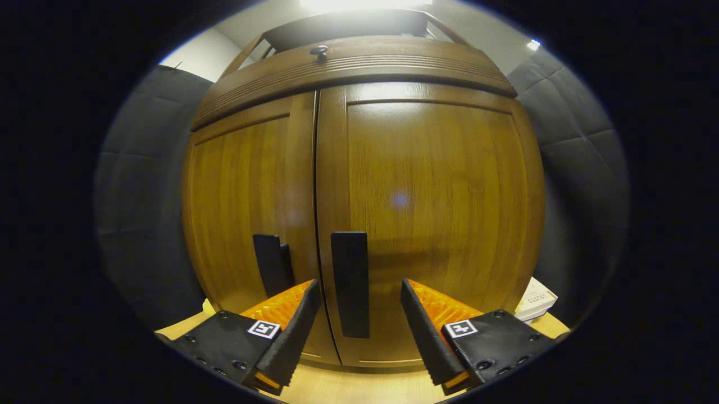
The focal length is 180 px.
* **the surface at (312,238) camera distance:** 17.3 centimetres.
* **the surface at (310,304) to the surface at (426,209) straight line:** 13.7 centimetres.
* **depth of the surface at (223,115):** 18.3 centimetres.
* **the surface at (341,146) depth estimate:** 16.6 centimetres.
